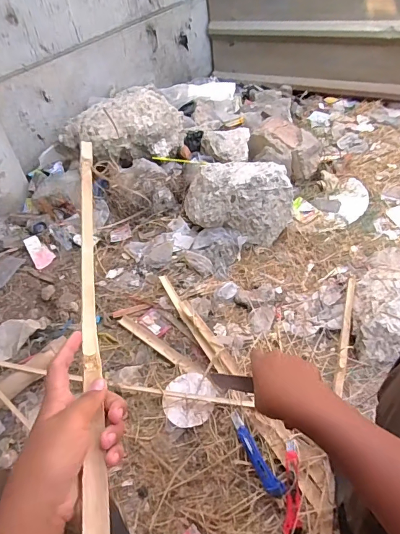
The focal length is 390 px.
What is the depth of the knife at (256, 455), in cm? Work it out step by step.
Edge pixels: (231, 415), (283, 495)
Real size parallel to the image plane ~ 19.7 cm
Apparent size = sqrt((283 - 231)**2 + (495 - 415)**2) = 95 px
Depth = focal length * real size / apparent size = 390 * 19.7 / 95 = 80.9 cm
